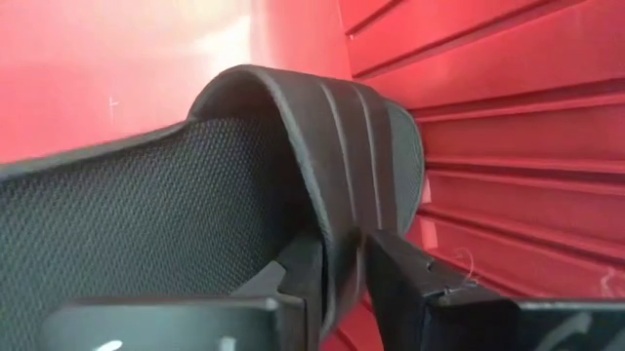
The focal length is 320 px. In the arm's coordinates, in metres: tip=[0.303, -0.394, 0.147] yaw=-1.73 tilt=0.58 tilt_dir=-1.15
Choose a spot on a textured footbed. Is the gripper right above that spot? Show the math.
Textured footbed: at (146, 195)
Where the gripper would land: (343, 231)
Offset right in the image ≈ -0.060 m
Offset up in the image ≈ 0.015 m
Image right, in the arm's axes = (cos(yaw), sin(yaw)) = (cos(-1.73), sin(-1.73)) = (-0.159, -0.987)
Image up, in the arm's axes = (-sin(yaw), cos(yaw)) = (0.987, -0.159)
Move = offset right × image right + offset up × image up = -0.060 × (-0.159, -0.987) + 0.015 × (0.987, -0.159) = (0.024, 0.057) m
New position = tip + move = (0.303, -0.394) + (0.024, 0.057) = (0.327, -0.337) m
Length of the move = √(0.024² + 0.057²) = 0.062 m
Lined up (within 0.02 m)? 0.062 ≥ 0.02, so no
